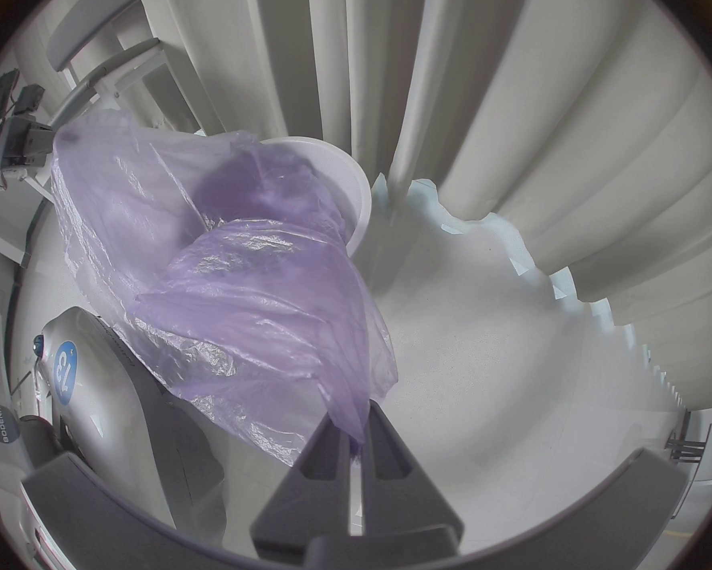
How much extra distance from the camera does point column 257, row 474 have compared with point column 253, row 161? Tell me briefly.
It's 10.4 cm farther away.

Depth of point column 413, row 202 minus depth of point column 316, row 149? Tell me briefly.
I'd say 28.6 cm.

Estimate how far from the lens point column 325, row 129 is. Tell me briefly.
About 33.1 cm.

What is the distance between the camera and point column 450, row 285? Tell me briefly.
Depth: 44.8 cm.

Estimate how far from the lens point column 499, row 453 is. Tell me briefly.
Somewhere near 31.2 cm.

